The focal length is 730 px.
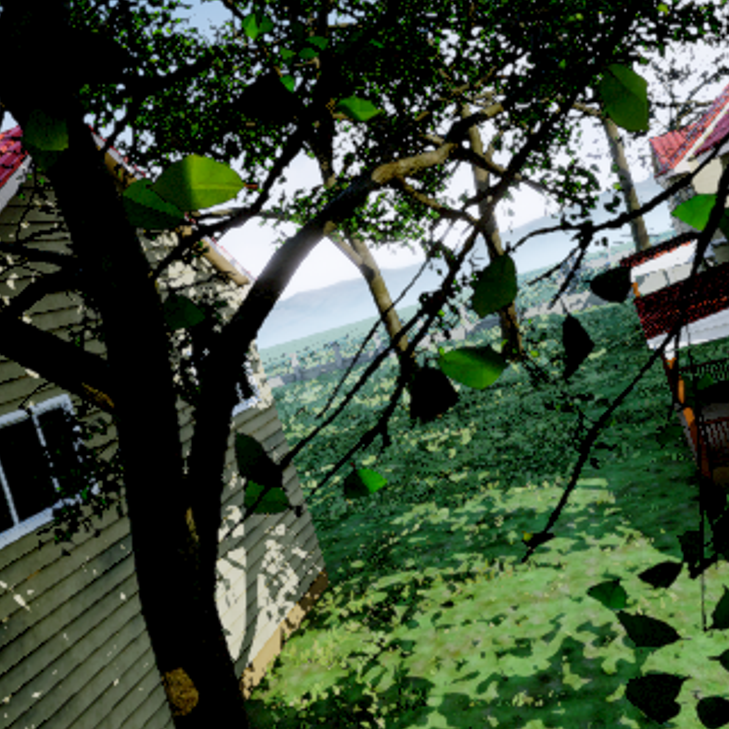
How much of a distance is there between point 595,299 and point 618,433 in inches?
1129

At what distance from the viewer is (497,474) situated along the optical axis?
19.1m

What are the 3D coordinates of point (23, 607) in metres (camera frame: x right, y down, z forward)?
(-3.88, 2.71, 8.57)

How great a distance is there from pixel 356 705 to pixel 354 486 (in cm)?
1026

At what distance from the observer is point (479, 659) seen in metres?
11.1

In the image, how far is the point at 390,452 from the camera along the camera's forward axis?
78.8ft

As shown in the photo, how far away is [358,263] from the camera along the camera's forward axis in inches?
1059

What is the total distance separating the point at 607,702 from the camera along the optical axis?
9.29 metres

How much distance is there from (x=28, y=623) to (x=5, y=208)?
17.0ft

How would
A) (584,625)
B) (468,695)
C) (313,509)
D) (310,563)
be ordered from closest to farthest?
(468,695) → (584,625) → (310,563) → (313,509)

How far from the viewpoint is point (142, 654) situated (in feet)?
33.3

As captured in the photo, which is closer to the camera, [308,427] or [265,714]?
[265,714]

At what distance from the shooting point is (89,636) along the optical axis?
9.37 metres

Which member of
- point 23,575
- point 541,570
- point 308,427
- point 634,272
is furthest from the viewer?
point 308,427

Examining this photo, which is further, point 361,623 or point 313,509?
point 313,509

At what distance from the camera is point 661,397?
21279mm

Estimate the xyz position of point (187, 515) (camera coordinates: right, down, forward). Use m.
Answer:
(-0.99, 0.82, 4.16)

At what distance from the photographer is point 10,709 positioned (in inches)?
321

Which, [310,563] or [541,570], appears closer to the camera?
[541,570]

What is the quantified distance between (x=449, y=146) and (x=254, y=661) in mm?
9528

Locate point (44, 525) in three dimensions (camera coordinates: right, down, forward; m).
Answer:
(-3.90, 1.91, 9.06)

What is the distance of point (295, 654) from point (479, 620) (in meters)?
3.26

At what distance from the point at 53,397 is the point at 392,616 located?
6.73 metres
